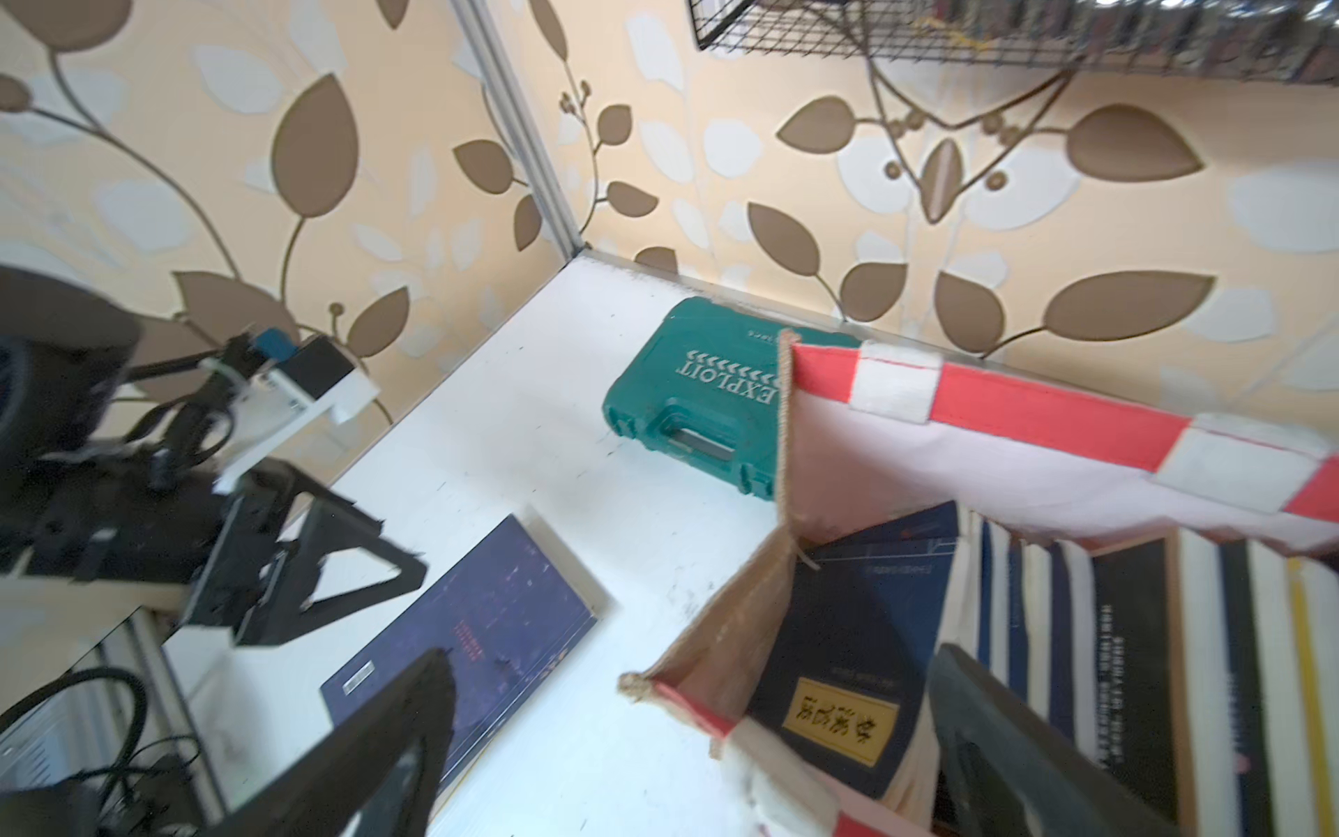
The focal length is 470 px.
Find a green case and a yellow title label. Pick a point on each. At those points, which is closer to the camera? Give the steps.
Green case: pixel (690, 399), depth ≈ 50.4 cm
Yellow title label: pixel (848, 722), depth ≈ 23.7 cm
Compare the depths: 23.7 < 50.4
Closer: yellow title label
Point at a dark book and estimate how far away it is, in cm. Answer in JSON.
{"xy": [504, 614], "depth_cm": 43.2}
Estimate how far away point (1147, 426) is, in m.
0.20
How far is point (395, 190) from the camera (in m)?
0.62
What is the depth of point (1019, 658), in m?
0.23
